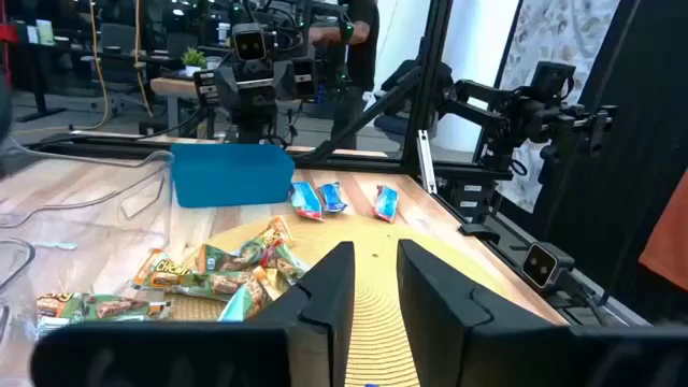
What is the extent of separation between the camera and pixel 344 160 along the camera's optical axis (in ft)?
2.65

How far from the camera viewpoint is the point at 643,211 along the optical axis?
5.792 ft

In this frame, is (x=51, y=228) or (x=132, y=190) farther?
(x=132, y=190)

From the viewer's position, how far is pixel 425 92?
2.440 feet

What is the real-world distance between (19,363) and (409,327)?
0.32 m

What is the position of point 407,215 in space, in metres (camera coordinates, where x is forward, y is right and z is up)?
(0.601, 0.106, -0.032)

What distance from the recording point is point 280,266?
0.38m

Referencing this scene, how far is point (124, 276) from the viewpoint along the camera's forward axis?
35.8cm

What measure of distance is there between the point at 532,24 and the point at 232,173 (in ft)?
8.93

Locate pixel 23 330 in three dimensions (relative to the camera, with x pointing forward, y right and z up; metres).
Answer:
(0.272, -0.255, -0.105)

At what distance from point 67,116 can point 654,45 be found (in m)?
4.31

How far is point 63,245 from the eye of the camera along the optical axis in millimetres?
392

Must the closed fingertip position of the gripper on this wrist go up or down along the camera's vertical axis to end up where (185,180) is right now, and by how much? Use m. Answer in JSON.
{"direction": "up", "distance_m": 0.044}

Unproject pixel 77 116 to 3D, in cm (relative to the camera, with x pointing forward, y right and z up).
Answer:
(315.8, -246.1, 73.8)

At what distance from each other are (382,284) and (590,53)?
2339 mm

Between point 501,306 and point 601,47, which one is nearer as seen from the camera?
point 501,306

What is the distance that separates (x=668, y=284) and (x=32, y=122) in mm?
4466

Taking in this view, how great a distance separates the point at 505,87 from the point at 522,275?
268.7cm

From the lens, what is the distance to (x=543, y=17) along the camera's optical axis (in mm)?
2362

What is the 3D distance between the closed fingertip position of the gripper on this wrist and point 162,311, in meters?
0.28

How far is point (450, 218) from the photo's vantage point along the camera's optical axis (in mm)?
610

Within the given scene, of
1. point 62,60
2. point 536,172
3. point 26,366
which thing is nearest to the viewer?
point 26,366

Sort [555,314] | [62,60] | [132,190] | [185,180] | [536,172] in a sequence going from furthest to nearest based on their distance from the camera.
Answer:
[62,60]
[536,172]
[132,190]
[185,180]
[555,314]

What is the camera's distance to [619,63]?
188.1 cm

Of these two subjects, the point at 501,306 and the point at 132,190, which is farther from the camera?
the point at 132,190

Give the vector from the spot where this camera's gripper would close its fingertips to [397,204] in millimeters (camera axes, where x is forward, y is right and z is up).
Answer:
(526, 82, 5)

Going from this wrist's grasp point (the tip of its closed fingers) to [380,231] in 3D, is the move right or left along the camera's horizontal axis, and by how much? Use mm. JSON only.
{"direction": "right", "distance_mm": 40}
